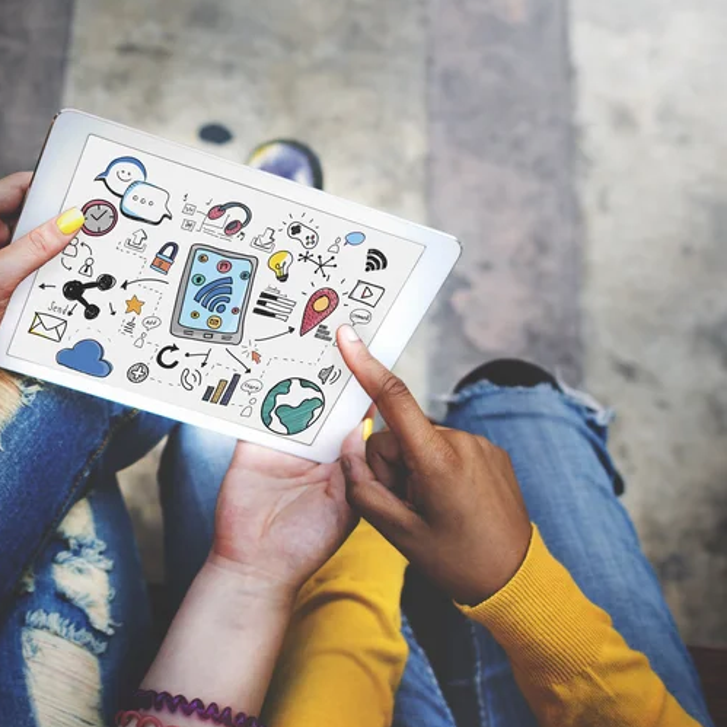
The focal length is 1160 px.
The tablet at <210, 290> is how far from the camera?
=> 68.8 centimetres.
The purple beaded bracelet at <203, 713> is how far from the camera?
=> 62.1 centimetres.
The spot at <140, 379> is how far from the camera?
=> 70.7 centimetres.
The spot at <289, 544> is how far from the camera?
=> 67.6 centimetres.
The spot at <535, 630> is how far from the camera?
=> 61.8 centimetres.
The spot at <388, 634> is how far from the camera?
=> 70.6 centimetres.
